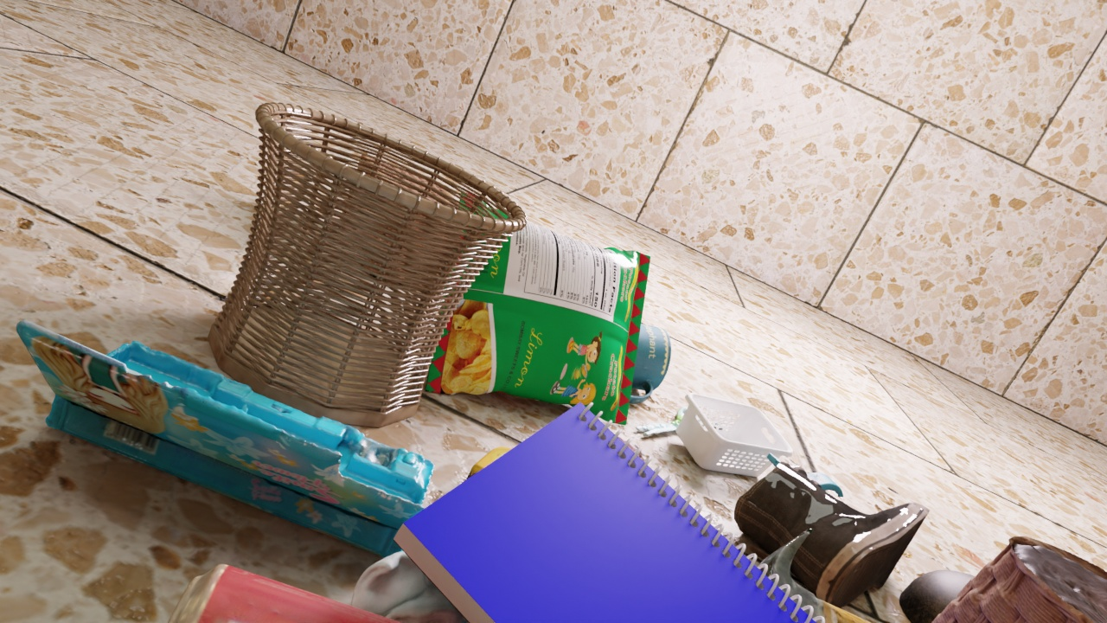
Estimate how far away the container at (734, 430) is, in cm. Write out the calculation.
Opposite edges: (677, 427), (792, 452)
Actual size ≈ 13.5 cm
Size in pixels = sqrt((792 - 677)^2 + (452 - 427)^2) = 118 px
Focal length ≈ 790 px
Distance = focal length * actual size / size in pixels = 790 * 13.5 / 118 = 90.4 cm
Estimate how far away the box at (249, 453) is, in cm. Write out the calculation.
Opposite edges: (15, 330), (426, 493)
Actual size ≈ 26.6 cm
Size in pixels = sqrt((426 - 15)^2 + (493 - 330)^2) = 442 px
Distance = focal length * actual size / size in pixels = 790 * 26.6 / 442 = 47.5 cm
